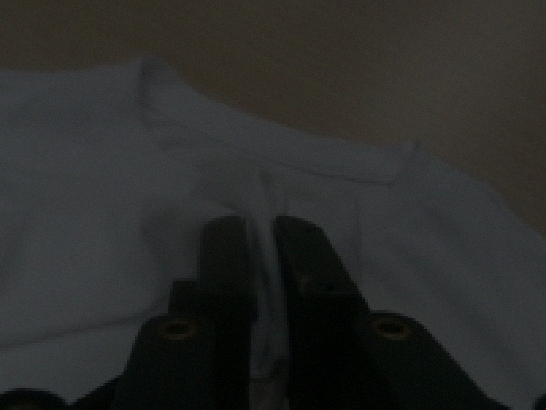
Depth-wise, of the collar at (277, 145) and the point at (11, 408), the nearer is the point at (11, 408).
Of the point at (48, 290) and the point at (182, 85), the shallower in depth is the point at (48, 290).
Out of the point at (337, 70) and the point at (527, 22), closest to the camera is the point at (337, 70).
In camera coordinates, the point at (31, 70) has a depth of 8.6 in.
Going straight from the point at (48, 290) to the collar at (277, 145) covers 4.5 in.
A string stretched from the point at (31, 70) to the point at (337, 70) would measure 6.1 in.
